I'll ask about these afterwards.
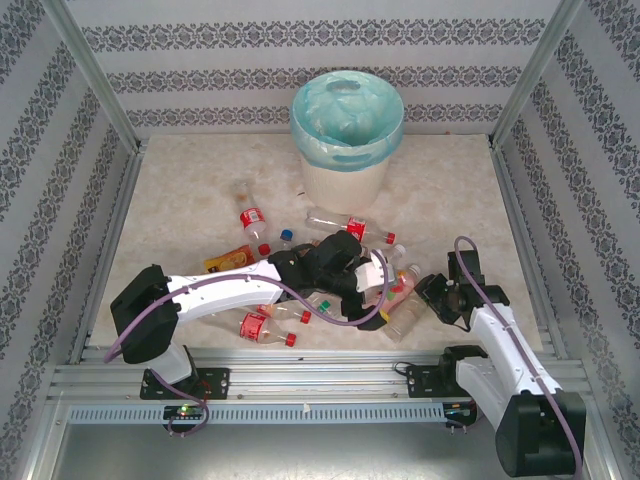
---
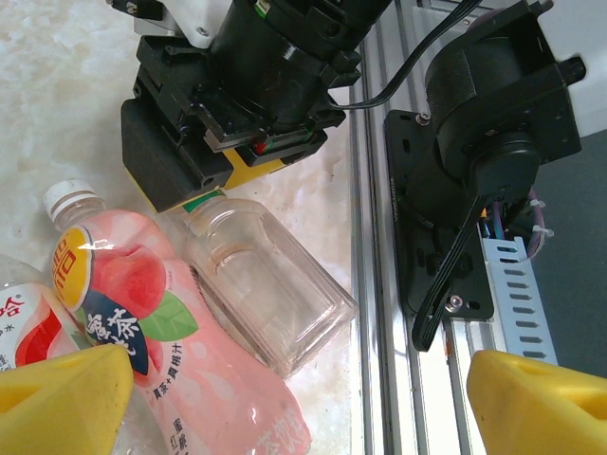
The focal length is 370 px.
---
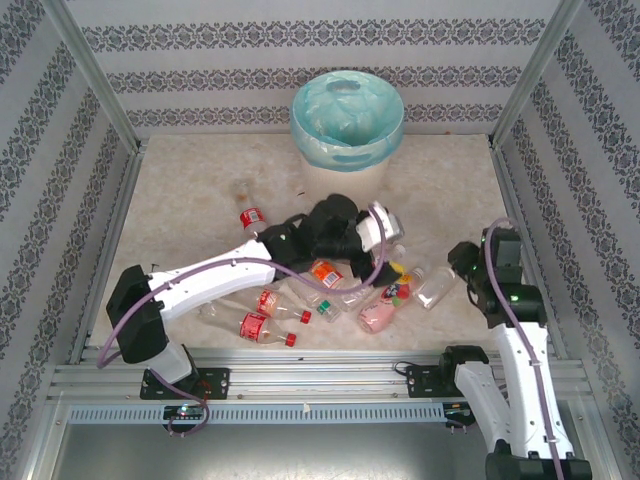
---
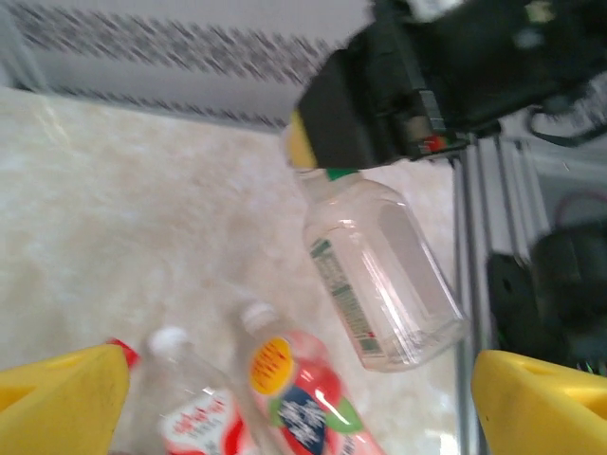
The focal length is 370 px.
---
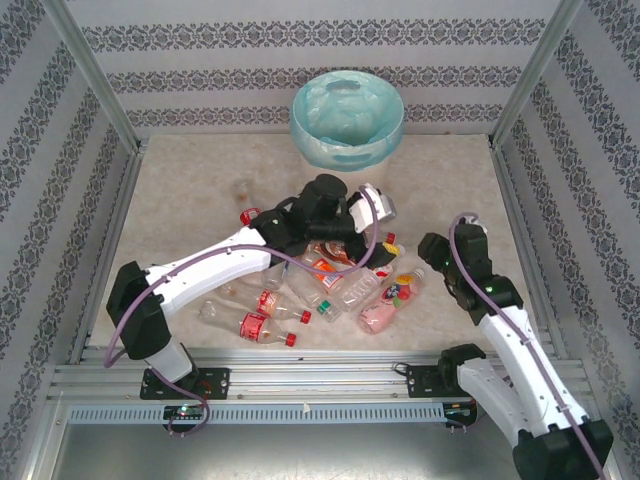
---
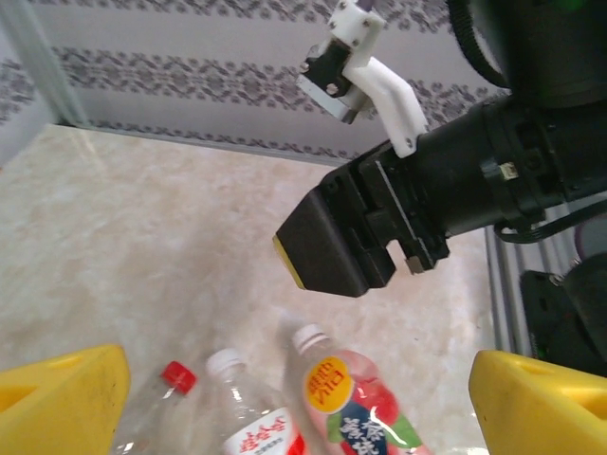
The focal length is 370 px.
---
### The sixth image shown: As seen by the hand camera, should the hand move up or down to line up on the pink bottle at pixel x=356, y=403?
Down

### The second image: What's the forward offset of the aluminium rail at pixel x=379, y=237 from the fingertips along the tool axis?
0.201 meters

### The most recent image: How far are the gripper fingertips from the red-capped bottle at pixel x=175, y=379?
0.262 meters

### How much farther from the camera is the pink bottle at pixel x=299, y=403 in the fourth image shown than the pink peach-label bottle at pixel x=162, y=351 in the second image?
0.083 meters

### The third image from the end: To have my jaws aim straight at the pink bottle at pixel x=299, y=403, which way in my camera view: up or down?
Down

